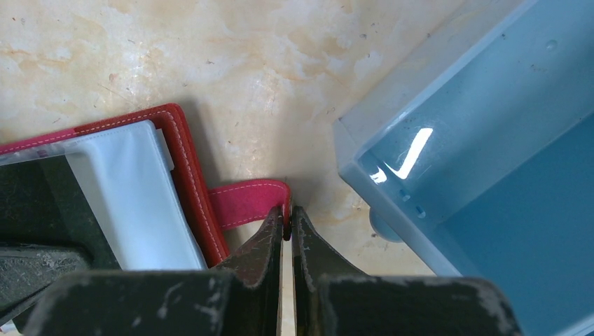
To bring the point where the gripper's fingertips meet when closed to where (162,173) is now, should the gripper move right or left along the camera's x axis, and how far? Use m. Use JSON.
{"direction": "left", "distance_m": 0.055}

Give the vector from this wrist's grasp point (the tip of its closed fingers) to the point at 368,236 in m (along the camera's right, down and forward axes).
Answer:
(0.040, 0.013, 0.004)

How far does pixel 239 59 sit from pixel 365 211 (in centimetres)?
9.2

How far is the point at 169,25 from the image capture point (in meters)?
0.13

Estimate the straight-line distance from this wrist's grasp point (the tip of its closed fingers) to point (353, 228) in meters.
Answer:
0.03

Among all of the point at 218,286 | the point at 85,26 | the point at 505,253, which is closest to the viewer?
the point at 218,286

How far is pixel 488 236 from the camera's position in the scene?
12.0 centimetres

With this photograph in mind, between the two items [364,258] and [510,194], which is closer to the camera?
[510,194]

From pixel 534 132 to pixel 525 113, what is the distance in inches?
0.39

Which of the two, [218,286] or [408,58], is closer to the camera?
[218,286]

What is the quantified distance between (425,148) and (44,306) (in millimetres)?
135

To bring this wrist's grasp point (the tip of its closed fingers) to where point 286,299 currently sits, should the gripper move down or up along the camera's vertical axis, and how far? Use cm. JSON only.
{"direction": "down", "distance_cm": 3.1}

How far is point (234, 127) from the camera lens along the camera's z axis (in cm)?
13.9

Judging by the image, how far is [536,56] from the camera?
121mm

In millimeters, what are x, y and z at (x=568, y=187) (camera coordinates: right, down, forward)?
(99, 7, 109)

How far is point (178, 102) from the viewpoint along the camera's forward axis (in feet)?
0.45

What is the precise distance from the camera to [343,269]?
0.251 ft

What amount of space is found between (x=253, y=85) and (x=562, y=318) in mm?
129

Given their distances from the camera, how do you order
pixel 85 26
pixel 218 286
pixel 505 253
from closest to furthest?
pixel 218 286 < pixel 505 253 < pixel 85 26

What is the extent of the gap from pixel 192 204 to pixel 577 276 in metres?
0.14

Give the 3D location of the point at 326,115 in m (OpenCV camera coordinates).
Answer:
(0.013, -0.025, 0.136)

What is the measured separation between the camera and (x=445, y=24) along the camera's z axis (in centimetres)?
12.1

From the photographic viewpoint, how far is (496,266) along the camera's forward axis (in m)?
0.11

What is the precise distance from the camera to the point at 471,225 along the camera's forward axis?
0.430 feet

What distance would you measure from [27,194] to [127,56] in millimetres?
81

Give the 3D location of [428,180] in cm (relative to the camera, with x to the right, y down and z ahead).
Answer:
(6.0, 0.5, 13.9)

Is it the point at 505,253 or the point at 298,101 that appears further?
the point at 298,101
